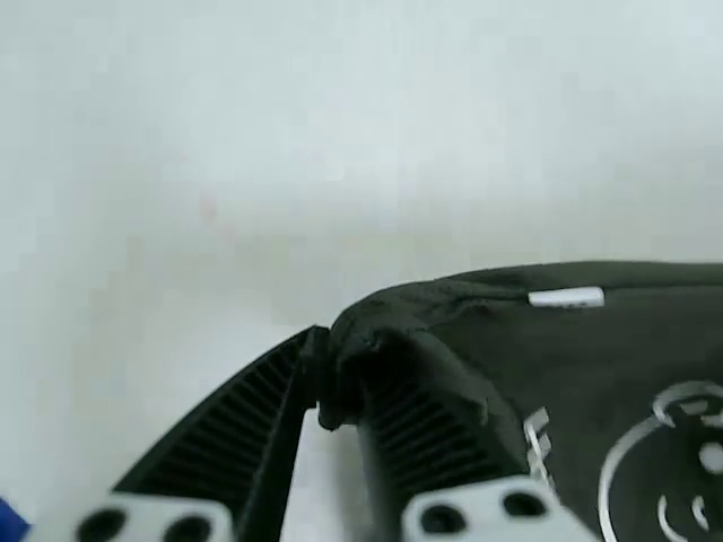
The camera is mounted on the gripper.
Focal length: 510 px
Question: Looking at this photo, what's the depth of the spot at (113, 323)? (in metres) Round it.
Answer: 0.28 m

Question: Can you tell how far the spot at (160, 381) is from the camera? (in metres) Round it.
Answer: 0.27 m

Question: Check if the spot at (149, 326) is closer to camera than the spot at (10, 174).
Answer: Yep

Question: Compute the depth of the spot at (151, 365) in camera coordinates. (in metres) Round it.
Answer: 0.27 m

